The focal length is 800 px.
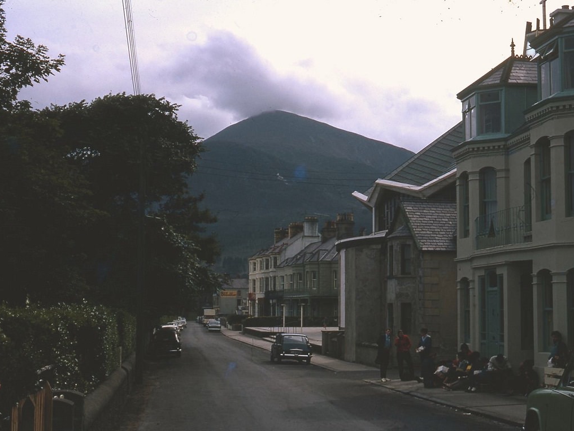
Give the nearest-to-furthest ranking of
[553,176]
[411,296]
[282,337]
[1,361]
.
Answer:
[1,361], [553,176], [411,296], [282,337]

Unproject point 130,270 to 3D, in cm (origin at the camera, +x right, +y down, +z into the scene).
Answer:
(-822, 286, 4218)

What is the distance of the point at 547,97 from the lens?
77.4 feet

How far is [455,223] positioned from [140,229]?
1505 centimetres

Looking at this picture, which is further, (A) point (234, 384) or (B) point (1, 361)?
(A) point (234, 384)

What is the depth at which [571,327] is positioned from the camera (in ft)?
74.1

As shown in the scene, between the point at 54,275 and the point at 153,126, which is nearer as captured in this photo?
the point at 54,275

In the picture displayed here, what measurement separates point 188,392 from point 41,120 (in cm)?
1256

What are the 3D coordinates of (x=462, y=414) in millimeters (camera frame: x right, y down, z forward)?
(4198, 4766, 19045)

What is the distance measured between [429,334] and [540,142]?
43.0 ft

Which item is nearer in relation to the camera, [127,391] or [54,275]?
[127,391]

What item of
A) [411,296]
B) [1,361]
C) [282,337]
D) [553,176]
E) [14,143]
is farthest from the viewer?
[282,337]

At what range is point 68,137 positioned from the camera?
4424 cm

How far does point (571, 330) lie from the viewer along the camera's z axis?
22.6 m

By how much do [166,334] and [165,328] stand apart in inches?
41.9

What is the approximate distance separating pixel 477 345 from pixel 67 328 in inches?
752

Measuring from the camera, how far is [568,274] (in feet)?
74.6

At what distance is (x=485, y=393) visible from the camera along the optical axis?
24.3 m

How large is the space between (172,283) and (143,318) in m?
13.5

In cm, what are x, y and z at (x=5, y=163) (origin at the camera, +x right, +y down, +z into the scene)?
(-958, -178, 2750)

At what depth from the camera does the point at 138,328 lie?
29797 millimetres

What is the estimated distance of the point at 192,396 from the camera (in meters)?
23.5

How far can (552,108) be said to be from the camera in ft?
74.5
